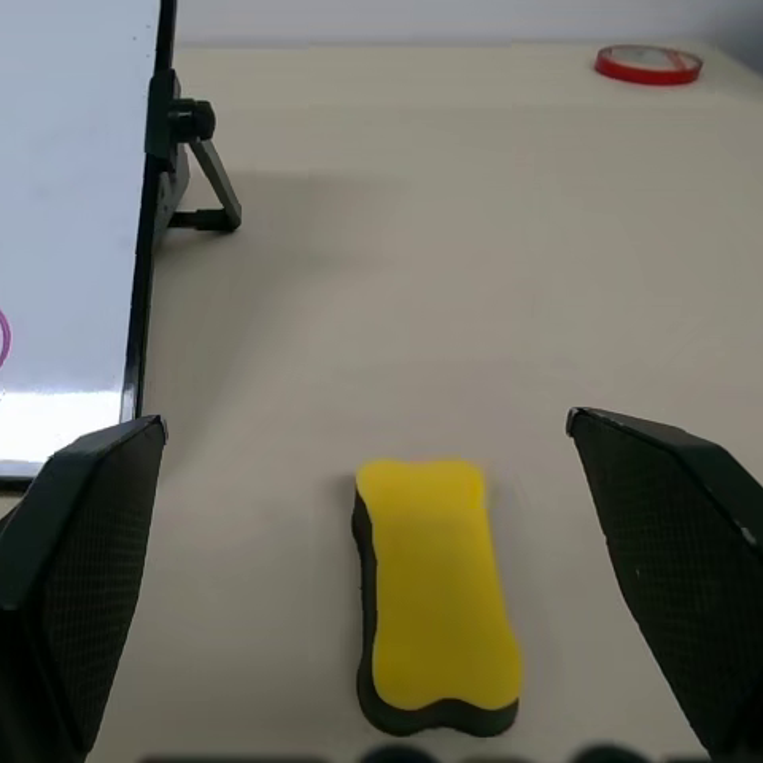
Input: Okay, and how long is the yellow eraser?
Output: approx. 0.071 m
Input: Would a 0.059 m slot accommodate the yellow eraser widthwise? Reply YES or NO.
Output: YES
